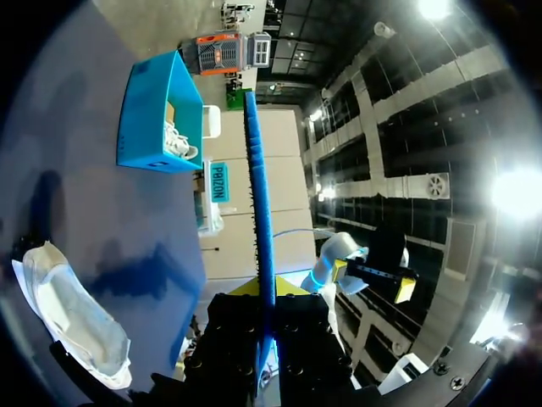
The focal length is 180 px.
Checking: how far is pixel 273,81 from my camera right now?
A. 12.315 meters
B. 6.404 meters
B. 6.404 meters
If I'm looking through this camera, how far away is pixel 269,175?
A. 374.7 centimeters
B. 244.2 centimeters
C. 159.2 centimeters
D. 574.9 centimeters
B. 244.2 centimeters
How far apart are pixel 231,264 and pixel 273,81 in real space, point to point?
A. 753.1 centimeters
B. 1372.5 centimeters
A. 753.1 centimeters
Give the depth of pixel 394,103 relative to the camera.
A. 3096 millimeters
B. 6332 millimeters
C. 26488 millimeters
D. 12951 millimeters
A. 3096 millimeters
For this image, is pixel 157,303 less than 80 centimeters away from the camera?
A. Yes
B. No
A. Yes
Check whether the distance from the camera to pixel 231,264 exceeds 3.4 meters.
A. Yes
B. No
B. No
